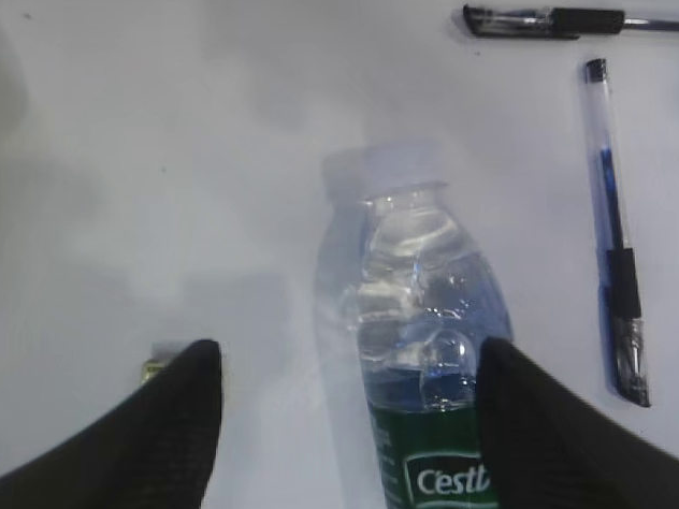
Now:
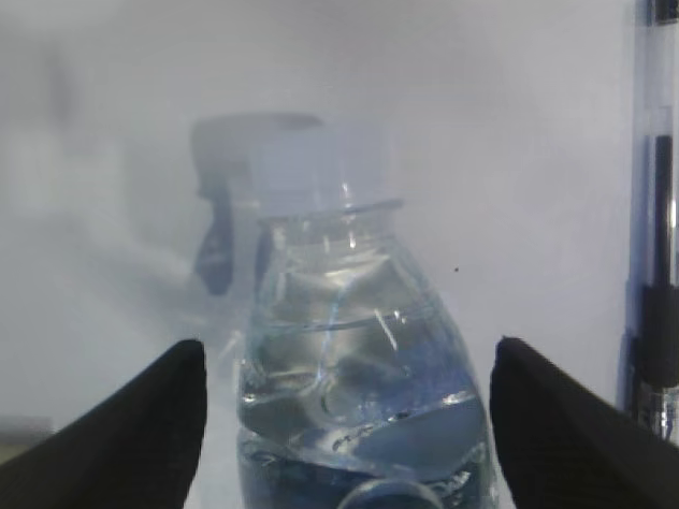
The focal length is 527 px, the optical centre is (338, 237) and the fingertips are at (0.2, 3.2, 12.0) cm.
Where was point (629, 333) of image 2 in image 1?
[602, 284]
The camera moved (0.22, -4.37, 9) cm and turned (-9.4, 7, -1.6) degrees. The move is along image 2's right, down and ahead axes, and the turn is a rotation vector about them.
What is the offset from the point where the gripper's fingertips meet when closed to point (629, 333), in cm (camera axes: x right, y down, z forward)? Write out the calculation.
Match in image 1: (602, 284)
Lens distortion: small
With the camera's turn undone = (602, 284) rotated by (9.4, -7, 1.6) degrees = (525, 203)
Parallax in y = 203 − 333 = -130 px
Pixels from centre = 203 − 237 = -34 px
Depth = (focal length × move down − pixels from centre × move ahead) / parallax = (527 × (-4.37) − (-34) × 9) / (-130) = (-2302.99 − (-306)) / (-130) = -1996.99 / (-130) = 15.4 cm
Right of the camera ≈ 8.4 cm
Down from the camera ≈ 2.7 cm
From the fingertips = (right, down, depth) − fingertips = (8.4, 2.7, 15.4) − (0.2, 3.2, 12.0) = (8.2, -0.5, 3.4) cm
If I closed now, would that point be between the fingertips? no
